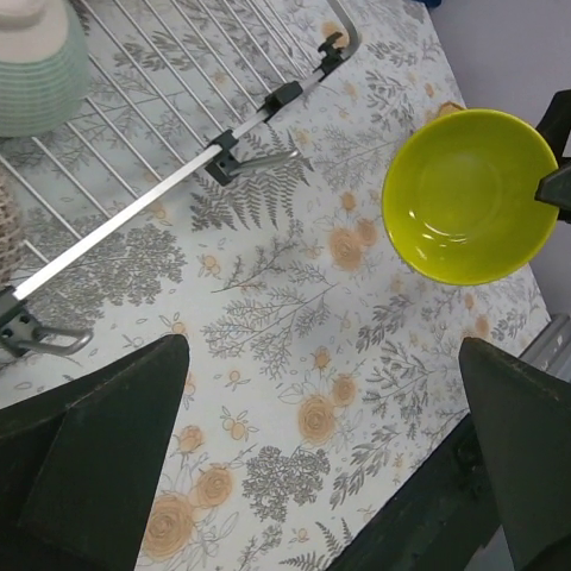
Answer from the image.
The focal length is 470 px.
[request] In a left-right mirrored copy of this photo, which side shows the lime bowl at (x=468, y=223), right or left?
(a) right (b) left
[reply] b
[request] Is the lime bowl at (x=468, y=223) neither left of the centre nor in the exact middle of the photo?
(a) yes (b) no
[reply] a
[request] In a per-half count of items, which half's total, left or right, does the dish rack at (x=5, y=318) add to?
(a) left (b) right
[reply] a
